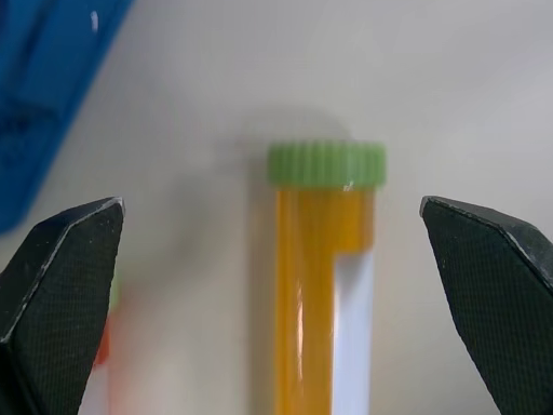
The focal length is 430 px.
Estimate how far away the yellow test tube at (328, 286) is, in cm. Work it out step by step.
Real size ≈ 2.9 cm
Edges: (277, 286), (372, 286)
Size in pixels = 372 − 277 = 95 px
Distance from the camera = focal length × real size / size in pixels = 430 × 2.9 / 95 = 13.1 cm
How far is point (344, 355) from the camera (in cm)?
13.0
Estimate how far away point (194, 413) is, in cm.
15.2
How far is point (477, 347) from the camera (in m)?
0.08
